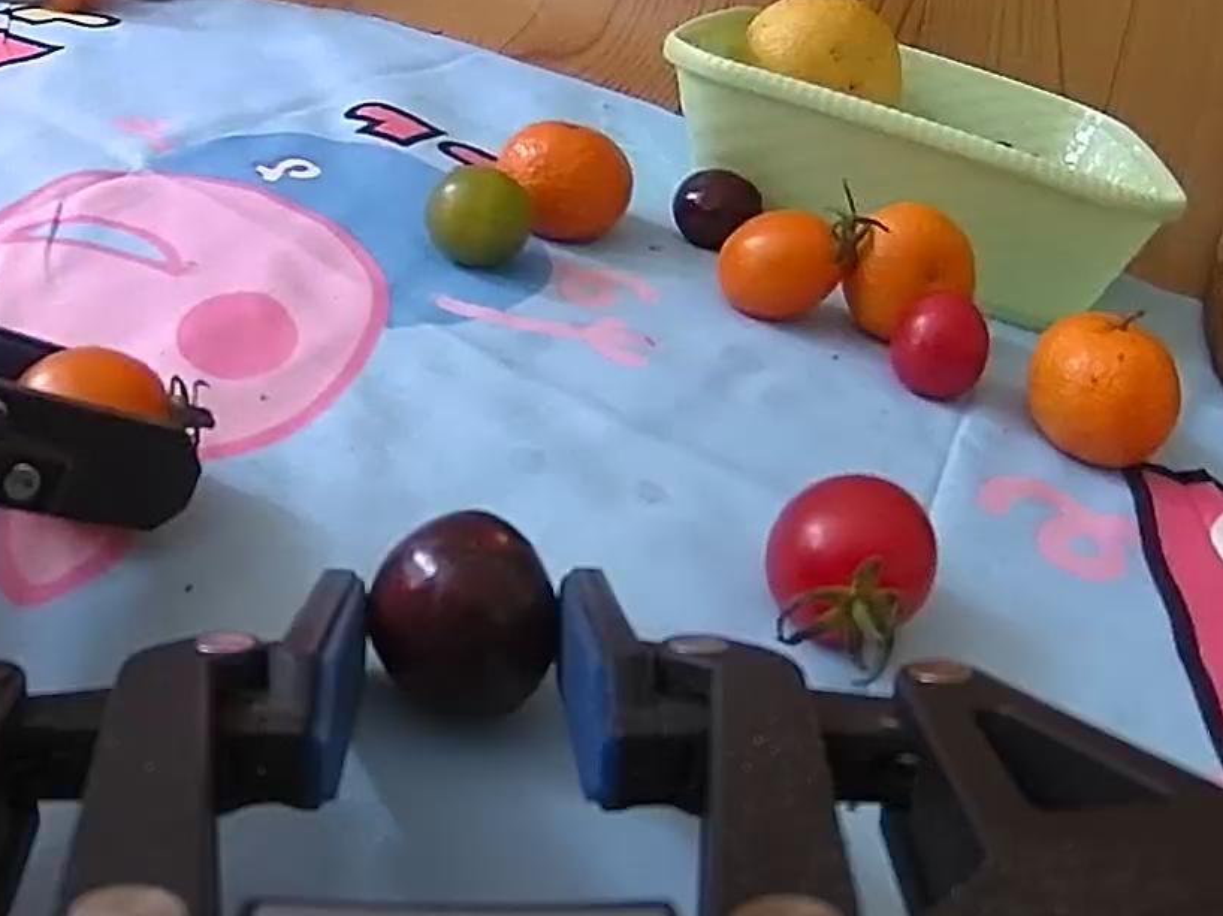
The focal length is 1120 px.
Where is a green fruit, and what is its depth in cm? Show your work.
Pixel: (479, 212)
Edge pixels: (434, 187), (522, 246)
Size in the image = √((522 − 434)² + (246 − 187)²) = 106 px
True size ≈ 2.7 cm
Distance from the camera = focal length × true size / size in the image = 1120 × 2.7 / 106 = 28.5 cm
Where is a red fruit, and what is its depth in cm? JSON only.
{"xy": [944, 335], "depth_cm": 24.9}
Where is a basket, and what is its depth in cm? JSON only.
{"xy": [1051, 193], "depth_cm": 27.6}
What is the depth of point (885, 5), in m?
0.439
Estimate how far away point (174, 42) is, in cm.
43.8
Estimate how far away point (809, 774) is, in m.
0.073
